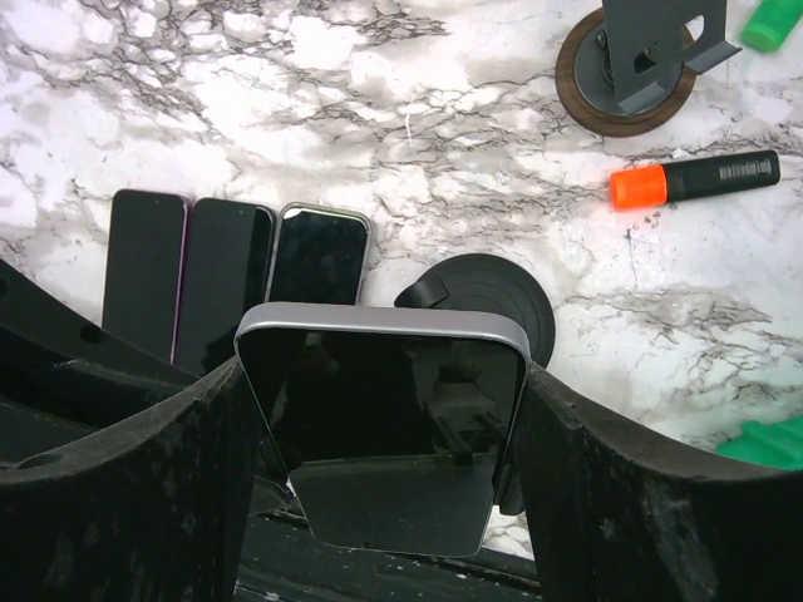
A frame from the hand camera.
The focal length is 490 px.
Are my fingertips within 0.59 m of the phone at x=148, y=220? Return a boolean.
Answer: True
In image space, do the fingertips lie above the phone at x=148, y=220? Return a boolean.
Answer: False
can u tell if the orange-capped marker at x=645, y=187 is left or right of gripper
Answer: Right
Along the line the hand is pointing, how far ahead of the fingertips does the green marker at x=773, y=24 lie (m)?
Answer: 0.261 m
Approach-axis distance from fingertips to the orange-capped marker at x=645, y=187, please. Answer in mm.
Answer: 191 mm
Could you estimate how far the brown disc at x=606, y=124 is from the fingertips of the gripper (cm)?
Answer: 28.4 cm
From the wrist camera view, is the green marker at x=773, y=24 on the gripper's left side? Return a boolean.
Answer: False
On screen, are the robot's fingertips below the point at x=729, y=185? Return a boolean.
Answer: True
